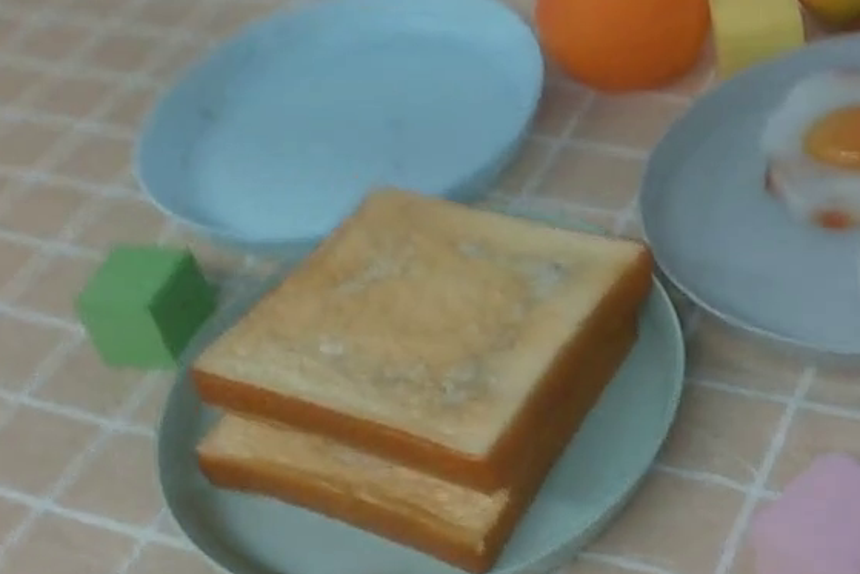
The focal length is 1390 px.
Which half of the frame is the worse place to drop a tool that must not touch the part of the pale mint-green plate @ column 297, row 553, left or right? Answer in JSON.
Answer: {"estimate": "left"}
From the middle of the image, which direction, right or left, should a sideways sweep go so that it reaches the border having never met the pink cube @ column 845, row 530? Answer in JSON.
Answer: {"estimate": "left"}
